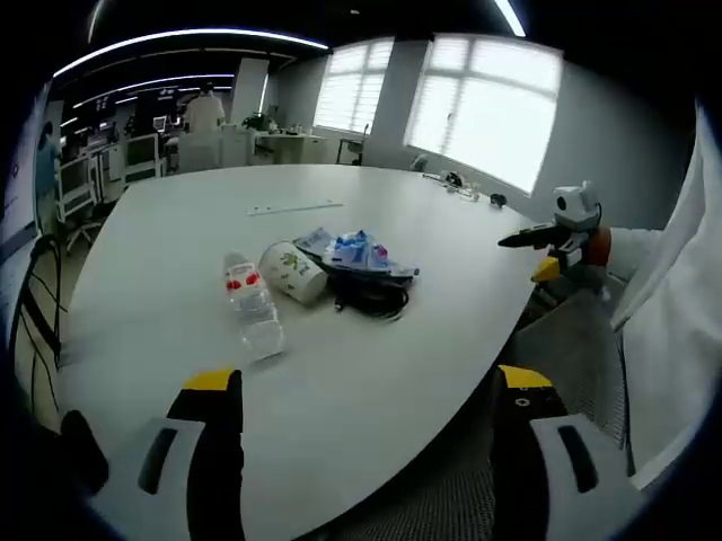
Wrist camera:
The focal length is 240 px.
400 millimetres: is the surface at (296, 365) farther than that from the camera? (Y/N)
N
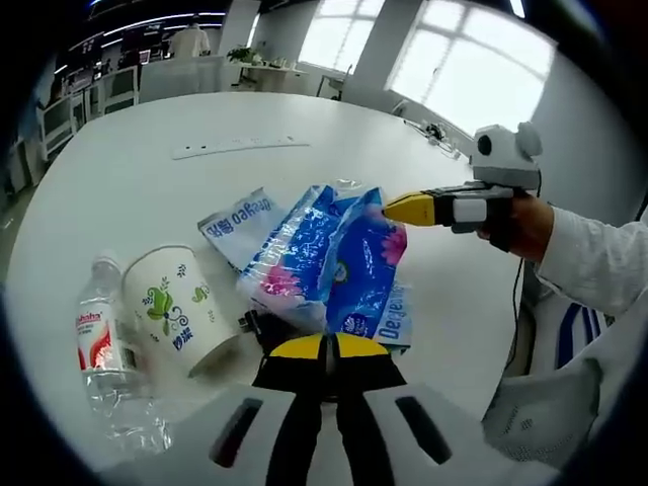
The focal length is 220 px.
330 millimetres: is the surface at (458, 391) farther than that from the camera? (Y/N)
N
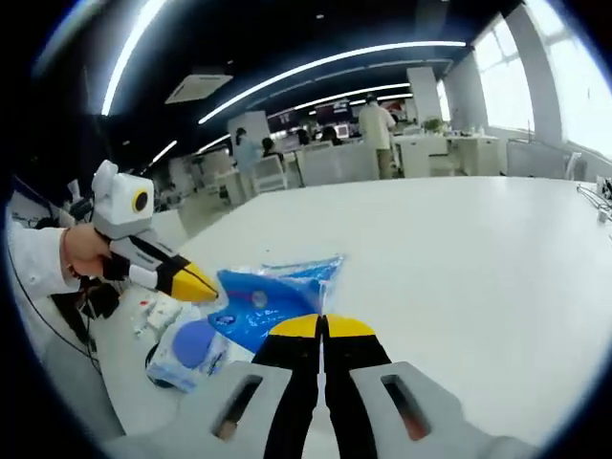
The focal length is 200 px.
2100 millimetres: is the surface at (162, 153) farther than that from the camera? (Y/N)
Y
